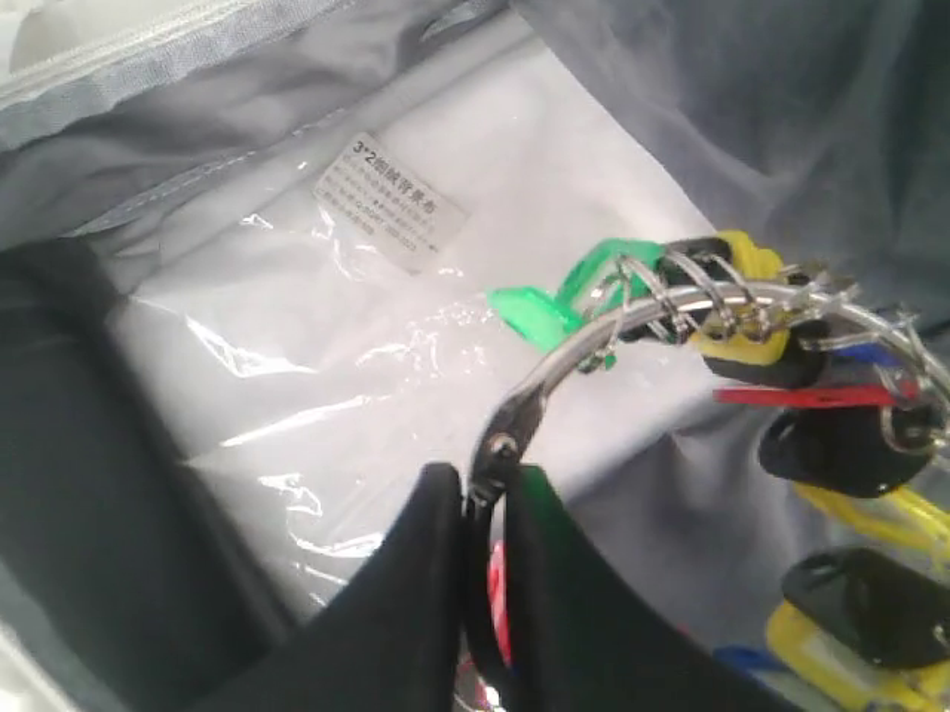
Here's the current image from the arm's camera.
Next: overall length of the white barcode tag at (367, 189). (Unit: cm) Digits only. 5.0
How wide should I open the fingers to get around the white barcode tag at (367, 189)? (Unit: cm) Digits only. 2.9
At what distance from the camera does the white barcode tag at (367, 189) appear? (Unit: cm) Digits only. 27.0
